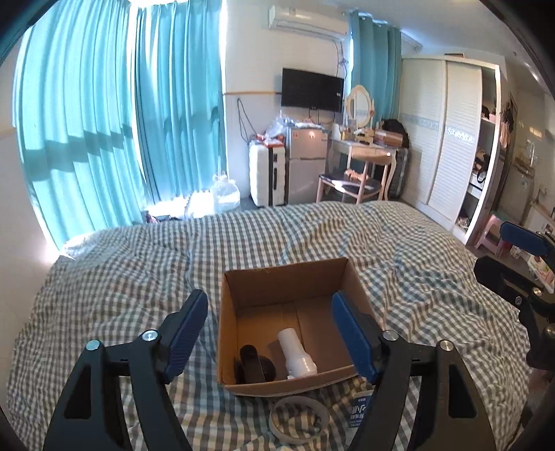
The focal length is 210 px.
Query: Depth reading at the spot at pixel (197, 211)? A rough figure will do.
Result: The camera is 6 ft from the spot at pixel (197, 211).
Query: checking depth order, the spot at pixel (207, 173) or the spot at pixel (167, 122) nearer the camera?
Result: The spot at pixel (167, 122) is nearer.
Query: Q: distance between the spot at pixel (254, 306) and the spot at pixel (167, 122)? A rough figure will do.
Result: ~7 ft
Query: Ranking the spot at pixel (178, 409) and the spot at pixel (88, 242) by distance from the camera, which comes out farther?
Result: I think the spot at pixel (88, 242).
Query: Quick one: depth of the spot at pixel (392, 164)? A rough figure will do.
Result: Its depth is about 7 ft.
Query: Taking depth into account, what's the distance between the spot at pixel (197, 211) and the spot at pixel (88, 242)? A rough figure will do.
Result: My estimate is 4 ft.
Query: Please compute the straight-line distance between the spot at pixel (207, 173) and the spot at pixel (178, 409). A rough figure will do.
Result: It comes to 8 ft.
